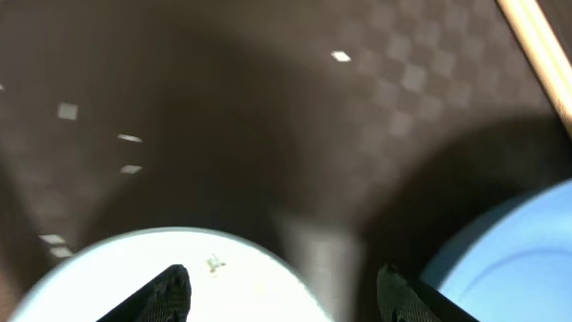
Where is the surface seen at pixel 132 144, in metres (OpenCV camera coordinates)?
(-0.074, -0.008, 0.155)

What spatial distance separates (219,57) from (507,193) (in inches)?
6.39

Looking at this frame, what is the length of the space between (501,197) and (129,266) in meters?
0.181

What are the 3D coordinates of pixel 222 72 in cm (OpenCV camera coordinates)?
(-3.1, -4.4, 16.0)

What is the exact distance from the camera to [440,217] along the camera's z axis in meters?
0.162

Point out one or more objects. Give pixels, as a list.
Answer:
- white bowl (214, 295)

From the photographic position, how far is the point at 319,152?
160mm

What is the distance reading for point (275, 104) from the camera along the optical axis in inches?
6.31

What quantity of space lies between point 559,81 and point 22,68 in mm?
269

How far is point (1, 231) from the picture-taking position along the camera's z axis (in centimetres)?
15.0

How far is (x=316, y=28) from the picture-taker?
0.164 m

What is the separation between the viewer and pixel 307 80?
162 mm

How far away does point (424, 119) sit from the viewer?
0.539 ft

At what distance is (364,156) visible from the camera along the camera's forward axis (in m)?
0.161

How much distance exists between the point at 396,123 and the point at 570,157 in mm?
95
